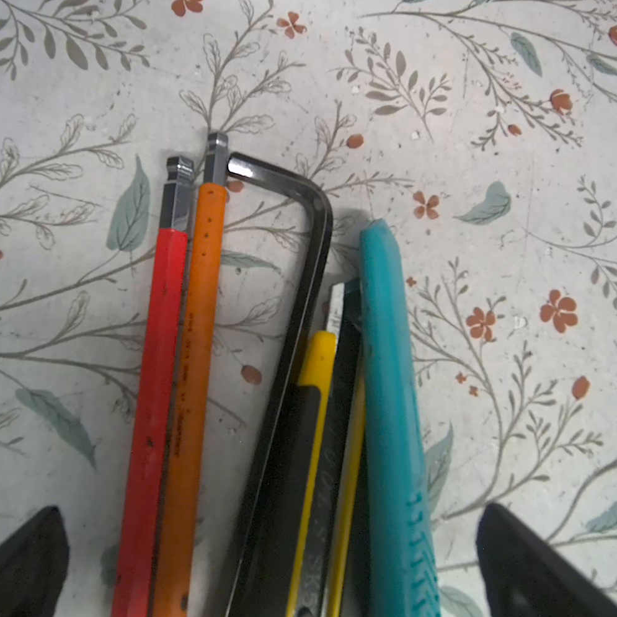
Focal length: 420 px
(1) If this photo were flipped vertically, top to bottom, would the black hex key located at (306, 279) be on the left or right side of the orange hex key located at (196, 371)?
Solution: right
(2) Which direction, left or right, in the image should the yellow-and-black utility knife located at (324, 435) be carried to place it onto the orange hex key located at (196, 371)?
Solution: left
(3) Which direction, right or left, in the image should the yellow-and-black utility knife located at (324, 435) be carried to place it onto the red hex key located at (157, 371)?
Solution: left
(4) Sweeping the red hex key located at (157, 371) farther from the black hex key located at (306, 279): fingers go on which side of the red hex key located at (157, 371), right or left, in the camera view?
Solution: right
